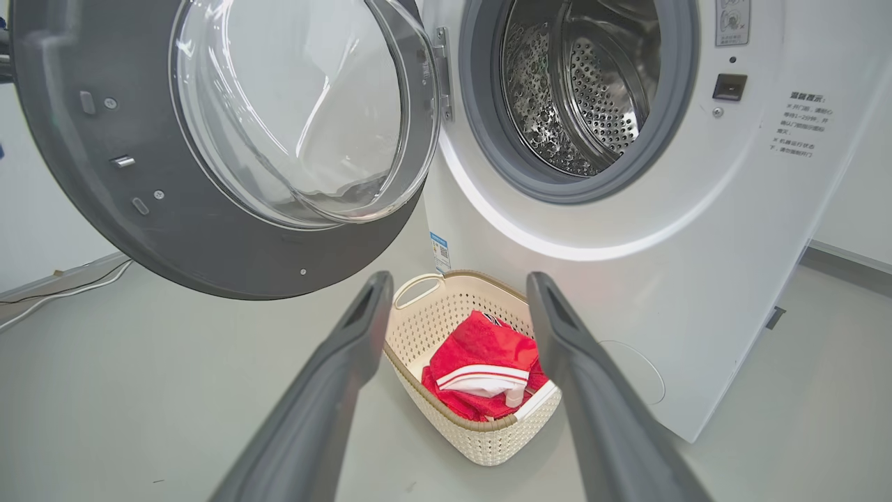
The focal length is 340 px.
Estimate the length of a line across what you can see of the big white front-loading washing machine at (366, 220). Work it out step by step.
True span ~ 56.3 cm
Opposite edges: (89, 220), (817, 220)
Apparent span = 817 - 89 = 728 px
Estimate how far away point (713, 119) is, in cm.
29.5
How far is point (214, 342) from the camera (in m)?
0.722
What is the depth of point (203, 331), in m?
0.752
